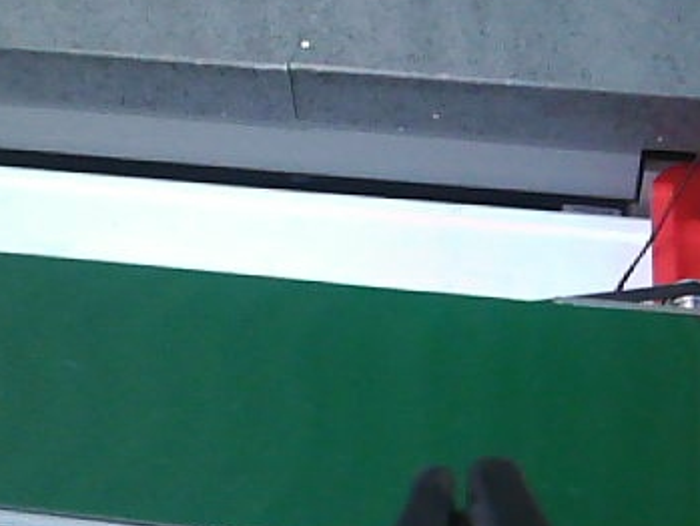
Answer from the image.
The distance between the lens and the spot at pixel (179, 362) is 17.8 inches.
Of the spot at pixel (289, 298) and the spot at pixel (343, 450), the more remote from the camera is the spot at pixel (289, 298).
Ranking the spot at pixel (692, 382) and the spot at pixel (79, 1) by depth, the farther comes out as the spot at pixel (79, 1).
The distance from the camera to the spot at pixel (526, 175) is 24.9 inches.
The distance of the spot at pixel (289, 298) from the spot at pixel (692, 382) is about 7.5 inches.
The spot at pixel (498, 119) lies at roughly 23.5 inches from the camera.
